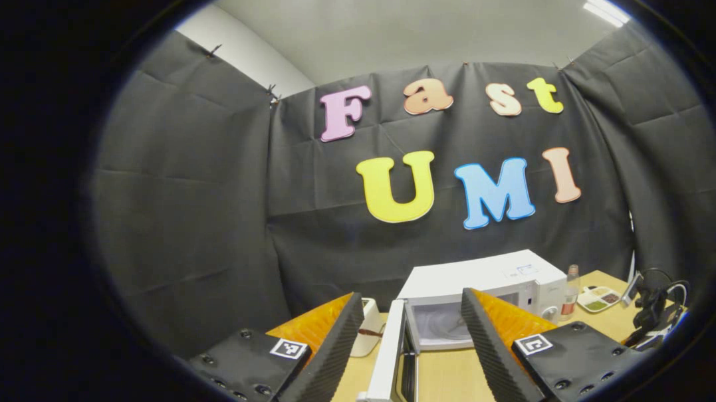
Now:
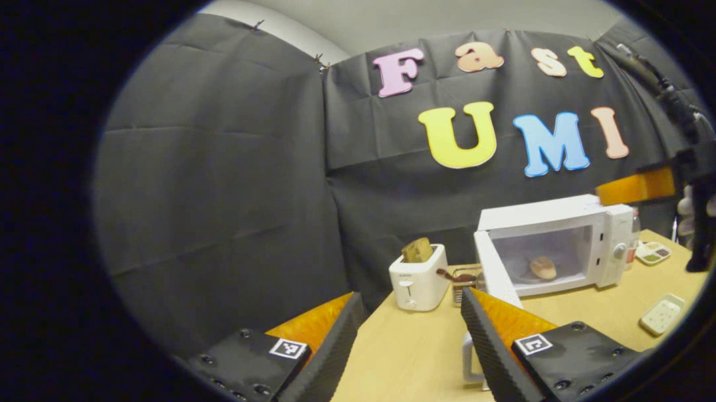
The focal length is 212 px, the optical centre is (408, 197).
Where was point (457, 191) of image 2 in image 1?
[394, 244]
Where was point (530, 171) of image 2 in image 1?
[469, 224]
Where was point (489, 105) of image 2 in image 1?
[430, 155]
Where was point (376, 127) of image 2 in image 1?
[315, 174]
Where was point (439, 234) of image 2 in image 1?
[375, 284]
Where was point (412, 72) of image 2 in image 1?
[356, 114]
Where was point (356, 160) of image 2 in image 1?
[294, 208]
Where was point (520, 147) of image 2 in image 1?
[460, 199]
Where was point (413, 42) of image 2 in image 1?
[363, 77]
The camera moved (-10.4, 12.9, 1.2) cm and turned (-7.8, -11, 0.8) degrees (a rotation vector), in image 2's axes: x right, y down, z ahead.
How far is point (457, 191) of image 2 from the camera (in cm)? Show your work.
In image 1: (394, 244)
Lens distortion: too large to triangulate
Depth ≈ 85.1 cm
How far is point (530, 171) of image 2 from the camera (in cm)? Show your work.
In image 1: (469, 224)
Lens distortion: too large to triangulate
Depth ≈ 78.4 cm
